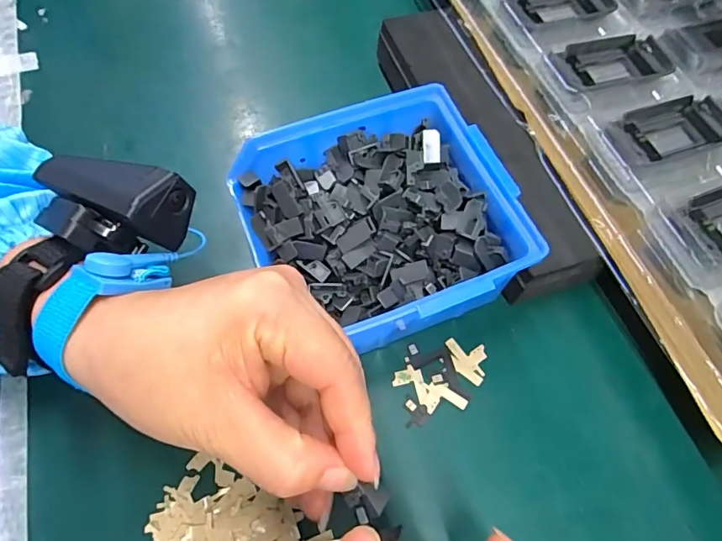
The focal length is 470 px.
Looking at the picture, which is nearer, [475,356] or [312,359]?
[312,359]

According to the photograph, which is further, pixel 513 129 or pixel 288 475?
pixel 513 129

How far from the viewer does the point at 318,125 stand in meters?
0.26

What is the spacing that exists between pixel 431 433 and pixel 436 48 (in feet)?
0.84

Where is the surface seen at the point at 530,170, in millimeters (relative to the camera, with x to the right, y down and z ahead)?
(104, -61, 288)

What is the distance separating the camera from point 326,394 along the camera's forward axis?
0.16m

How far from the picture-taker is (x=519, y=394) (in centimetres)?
25.7

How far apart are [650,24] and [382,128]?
0.664 feet

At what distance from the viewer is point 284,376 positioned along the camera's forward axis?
0.19 meters

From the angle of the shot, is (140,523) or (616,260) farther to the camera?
(616,260)

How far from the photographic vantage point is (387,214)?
0.26 metres

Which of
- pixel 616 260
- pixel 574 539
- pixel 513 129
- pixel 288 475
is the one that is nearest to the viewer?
pixel 288 475

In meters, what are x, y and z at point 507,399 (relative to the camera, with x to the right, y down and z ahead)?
(0.079, 0.070, 0.256)

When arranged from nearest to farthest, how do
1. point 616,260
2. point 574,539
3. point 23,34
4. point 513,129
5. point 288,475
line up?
point 288,475 → point 574,539 → point 616,260 → point 513,129 → point 23,34

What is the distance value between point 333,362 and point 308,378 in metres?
0.01

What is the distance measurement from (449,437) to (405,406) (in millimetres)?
27

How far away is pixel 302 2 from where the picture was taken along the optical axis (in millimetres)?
393

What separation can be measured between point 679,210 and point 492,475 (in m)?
0.17

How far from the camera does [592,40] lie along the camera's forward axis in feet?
0.99

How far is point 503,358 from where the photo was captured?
26.7cm

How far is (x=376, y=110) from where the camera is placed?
26.7cm

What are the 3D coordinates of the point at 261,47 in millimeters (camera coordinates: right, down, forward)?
(-79, -177, 375)

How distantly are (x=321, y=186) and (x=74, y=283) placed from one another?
0.13 metres
